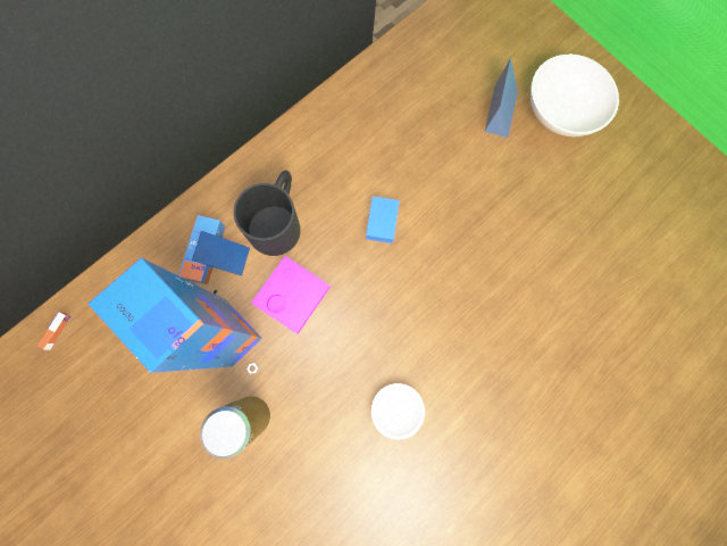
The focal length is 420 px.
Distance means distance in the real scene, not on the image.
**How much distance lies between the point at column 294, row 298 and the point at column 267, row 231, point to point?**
Approximately 0.11 metres.

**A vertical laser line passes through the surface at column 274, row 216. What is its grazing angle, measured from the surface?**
Approximately 90°.

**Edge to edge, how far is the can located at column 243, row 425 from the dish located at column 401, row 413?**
Approximately 0.14 metres.

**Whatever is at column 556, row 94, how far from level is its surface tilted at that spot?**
Approximately 3°.

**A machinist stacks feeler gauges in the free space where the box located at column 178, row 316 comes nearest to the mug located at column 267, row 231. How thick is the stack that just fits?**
Approximately 0.08 metres.

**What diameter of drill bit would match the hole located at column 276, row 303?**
Approximately 0.03 metres.

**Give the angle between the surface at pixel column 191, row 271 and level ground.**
Approximately 1°.

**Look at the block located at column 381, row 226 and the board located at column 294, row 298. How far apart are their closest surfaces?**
Approximately 0.09 metres.

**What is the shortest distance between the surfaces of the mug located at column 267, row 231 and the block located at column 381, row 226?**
Approximately 0.10 metres.

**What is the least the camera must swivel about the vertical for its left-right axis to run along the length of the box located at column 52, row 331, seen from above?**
Approximately 65°.

